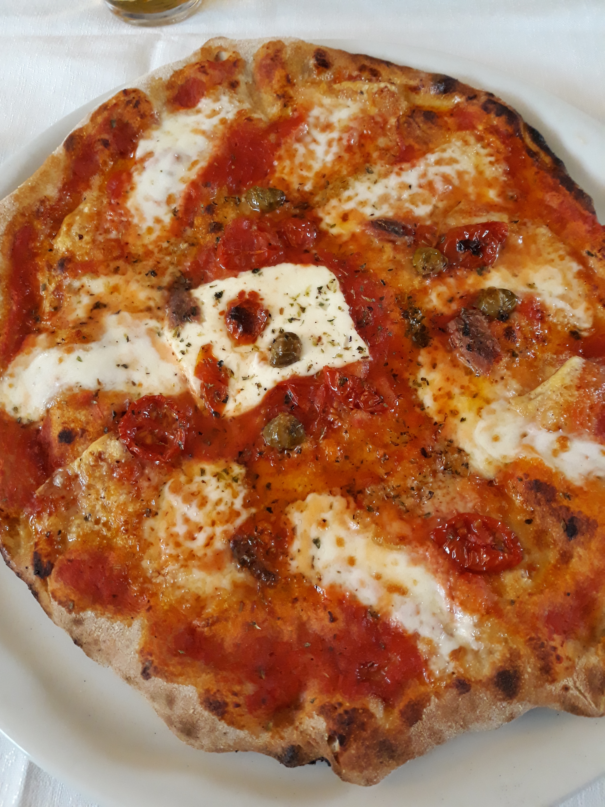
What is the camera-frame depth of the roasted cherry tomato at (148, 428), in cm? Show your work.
Opposite edges: (156, 395), (156, 461)
Physical span parallel to the image plane: about 2.3 cm
Span in the image = 461 - 395 = 66 px
Focal length: about 630 px
Distance from the camera = focal length * physical span / span in the image = 630 * 2.3 / 66 = 22.0 cm
